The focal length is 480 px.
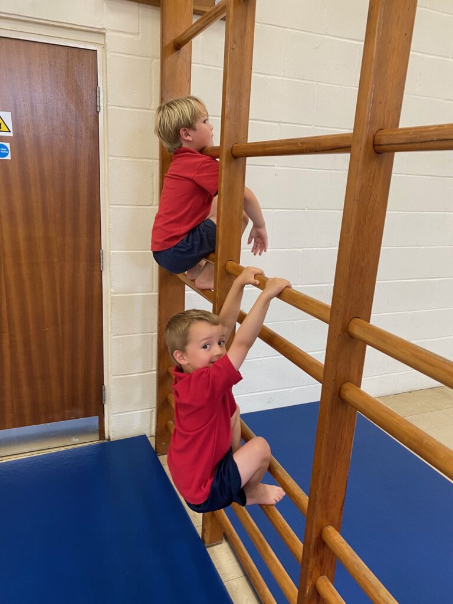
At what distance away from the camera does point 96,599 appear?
66.0 inches

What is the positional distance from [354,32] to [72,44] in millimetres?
1477

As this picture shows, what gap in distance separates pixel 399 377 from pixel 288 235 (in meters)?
1.39

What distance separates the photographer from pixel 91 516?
2.06m

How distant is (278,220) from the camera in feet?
8.93

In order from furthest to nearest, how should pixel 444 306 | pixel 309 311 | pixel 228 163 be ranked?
1. pixel 444 306
2. pixel 228 163
3. pixel 309 311

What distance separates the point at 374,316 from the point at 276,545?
170 cm

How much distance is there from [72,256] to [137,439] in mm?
1061

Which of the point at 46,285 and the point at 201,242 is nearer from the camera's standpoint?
the point at 201,242

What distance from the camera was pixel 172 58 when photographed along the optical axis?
2162mm

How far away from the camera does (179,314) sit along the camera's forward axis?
159 cm

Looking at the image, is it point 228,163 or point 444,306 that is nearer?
point 228,163

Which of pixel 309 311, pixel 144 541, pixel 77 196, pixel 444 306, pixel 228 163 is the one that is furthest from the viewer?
pixel 444 306

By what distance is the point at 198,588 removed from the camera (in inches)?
68.8

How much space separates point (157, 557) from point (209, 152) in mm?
1571

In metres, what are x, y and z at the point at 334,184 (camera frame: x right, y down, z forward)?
(0.62, -0.68, 2.79)

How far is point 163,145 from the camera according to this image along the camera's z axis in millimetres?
2219

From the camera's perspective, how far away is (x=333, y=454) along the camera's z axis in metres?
1.14

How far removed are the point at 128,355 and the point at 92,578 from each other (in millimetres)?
1097

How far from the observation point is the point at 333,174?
2.77 meters

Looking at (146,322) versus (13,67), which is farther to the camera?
(146,322)

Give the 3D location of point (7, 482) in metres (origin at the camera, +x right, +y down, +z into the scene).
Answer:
(-1.02, 0.84, 2.25)

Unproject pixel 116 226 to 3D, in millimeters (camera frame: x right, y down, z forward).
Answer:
(-544, -372, 2375)
